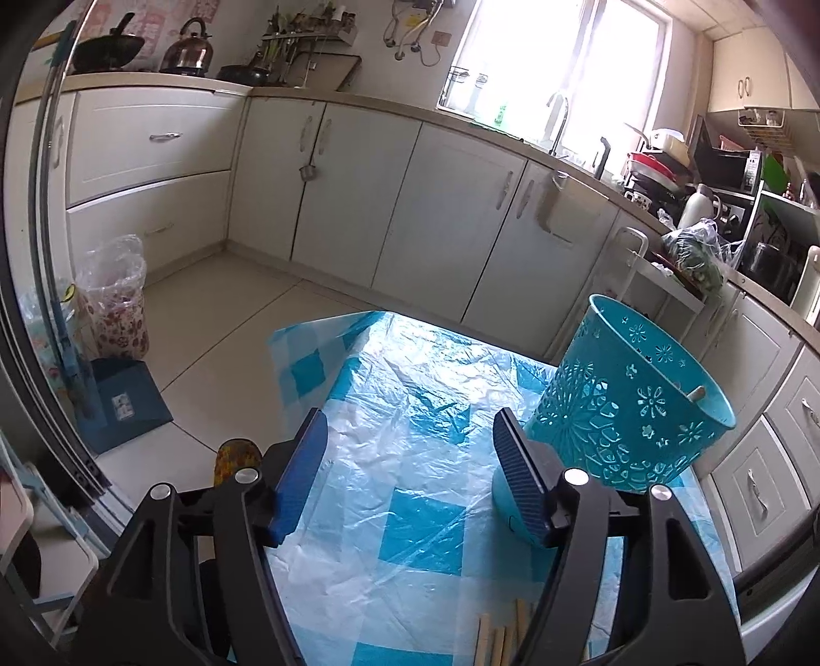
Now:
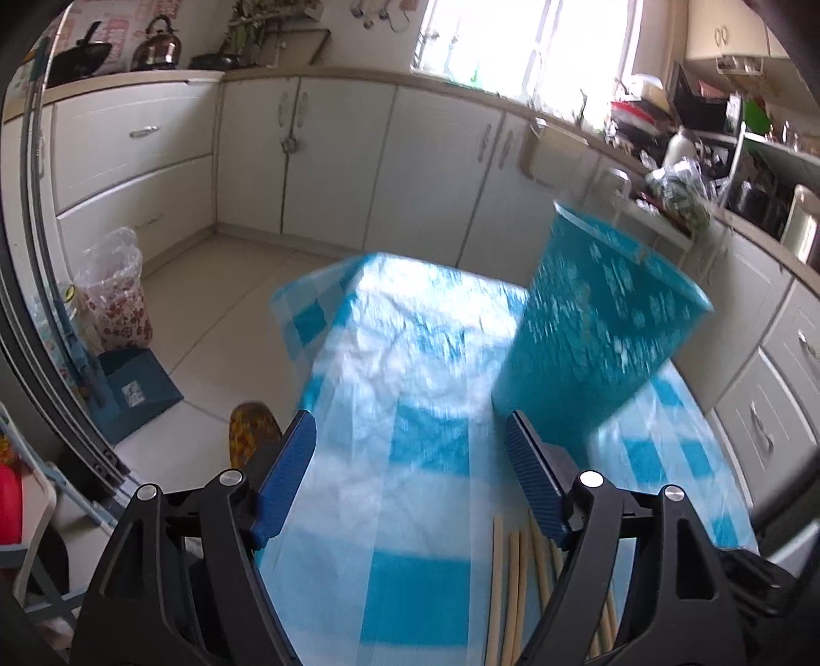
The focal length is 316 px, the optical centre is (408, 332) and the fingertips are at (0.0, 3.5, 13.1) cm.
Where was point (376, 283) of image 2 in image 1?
[382, 348]
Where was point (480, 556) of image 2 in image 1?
[463, 650]
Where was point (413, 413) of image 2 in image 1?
[408, 502]
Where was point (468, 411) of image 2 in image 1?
[466, 500]
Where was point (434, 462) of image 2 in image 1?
[426, 557]
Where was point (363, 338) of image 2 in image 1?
[362, 414]
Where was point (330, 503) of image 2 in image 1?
[316, 595]
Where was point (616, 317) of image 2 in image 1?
[642, 439]
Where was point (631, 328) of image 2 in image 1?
[655, 448]
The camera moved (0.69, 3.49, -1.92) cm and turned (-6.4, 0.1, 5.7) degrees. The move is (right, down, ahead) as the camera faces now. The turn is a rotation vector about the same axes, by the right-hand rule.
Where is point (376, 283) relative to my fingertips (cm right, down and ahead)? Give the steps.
Same point in image 1: (382, 348)
Lens distortion: small
Corrected for the turn = (382, 348) rotated by (6.4, -0.1, -5.7) degrees = (381, 315)
Shift in y = 315 - 283 = 32 px
Pixels from centre = 315 - 332 = -17 px
Depth = (focal length · move down - pixels from centre · move ahead) / shift = (316 · 3.49 - (-17) · (-1.92)) / 32 = (1102.84 - 32.64) / 32 = 1070.2 / 32 = 33.4 cm
Right of the camera = (x - centre x) · depth / focal length = (376 - 408) · 33.4 / 316 = -3.4 cm
Down from the camera = (y - centre y) · depth / focal length = (283 - 332) · 33.4 / 316 = -5.2 cm
From the fingertips = (right, down, depth) - fingertips = (-3.4, -5.2, 33.4) - (0.0, 3.5, 13.1) = (-3.4, -8.7, 20.3) cm
If I closed now, would that point be between the fingertips? no
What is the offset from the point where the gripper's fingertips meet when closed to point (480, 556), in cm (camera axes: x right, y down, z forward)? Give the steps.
Same point in image 1: (463, 650)
Lens distortion: too large to triangulate
Depth by eye ≈ 14.4 cm
Right of the camera ≈ 4.1 cm
Down from the camera ≈ 12.8 cm
From the fingertips = (right, down, depth) - fingertips = (4.1, 12.8, 14.4) - (0.0, 3.5, 13.1) = (4.1, 9.3, 1.3) cm
If I closed now, would that point be between the fingertips? no
